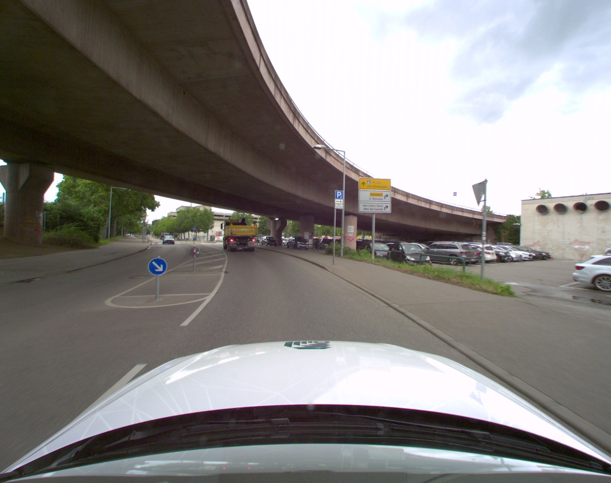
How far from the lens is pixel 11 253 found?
1654 centimetres

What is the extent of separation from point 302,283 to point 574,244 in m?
34.6

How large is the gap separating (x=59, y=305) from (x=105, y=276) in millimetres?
4969

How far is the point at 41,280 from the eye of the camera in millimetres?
9851

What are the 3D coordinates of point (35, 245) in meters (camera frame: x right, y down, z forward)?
(-20.28, 0.31, 20.78)

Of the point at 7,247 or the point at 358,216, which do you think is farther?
the point at 358,216

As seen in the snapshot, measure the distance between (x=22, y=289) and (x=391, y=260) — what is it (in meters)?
14.6

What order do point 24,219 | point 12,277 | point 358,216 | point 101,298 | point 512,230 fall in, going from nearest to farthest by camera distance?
point 101,298 < point 12,277 < point 24,219 < point 358,216 < point 512,230

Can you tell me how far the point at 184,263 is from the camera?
15.2 meters

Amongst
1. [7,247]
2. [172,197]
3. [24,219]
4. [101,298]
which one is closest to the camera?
[101,298]

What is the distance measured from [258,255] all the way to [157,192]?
1623 centimetres

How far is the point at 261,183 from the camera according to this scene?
2215 centimetres

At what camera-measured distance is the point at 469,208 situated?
4516 centimetres

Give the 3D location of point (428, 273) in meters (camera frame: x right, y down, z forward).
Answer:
(4.45, 1.14, 10.08)

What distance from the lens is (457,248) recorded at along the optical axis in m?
20.0

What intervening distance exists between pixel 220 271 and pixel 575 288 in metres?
14.1

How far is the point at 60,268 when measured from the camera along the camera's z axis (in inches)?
481

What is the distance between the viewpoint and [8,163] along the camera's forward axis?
68.1ft

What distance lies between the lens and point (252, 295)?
712cm

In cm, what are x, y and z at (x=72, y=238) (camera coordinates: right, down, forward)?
(-2117, -26, 2516)

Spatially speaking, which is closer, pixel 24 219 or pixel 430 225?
pixel 24 219

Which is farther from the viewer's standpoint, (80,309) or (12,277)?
(12,277)

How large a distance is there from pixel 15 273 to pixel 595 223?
43.6 m
